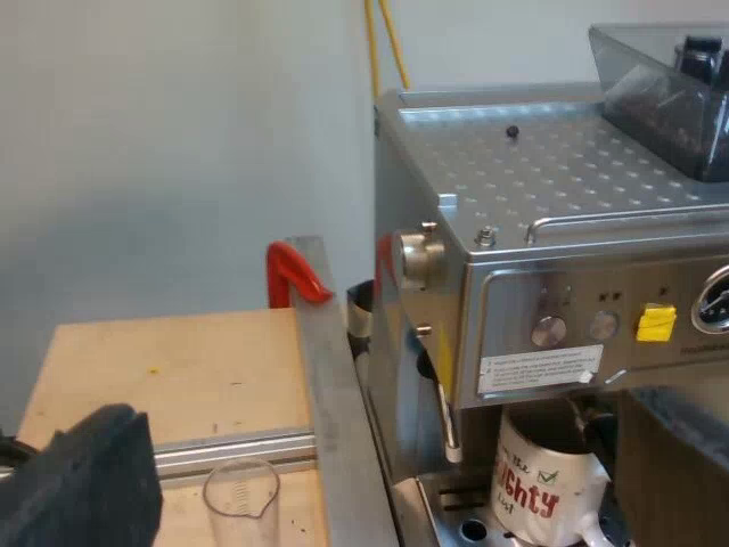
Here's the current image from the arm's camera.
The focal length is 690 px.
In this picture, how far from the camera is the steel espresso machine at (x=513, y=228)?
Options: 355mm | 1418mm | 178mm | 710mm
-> 355mm
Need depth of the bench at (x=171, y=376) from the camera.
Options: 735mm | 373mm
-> 735mm
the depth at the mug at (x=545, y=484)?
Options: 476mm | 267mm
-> 476mm
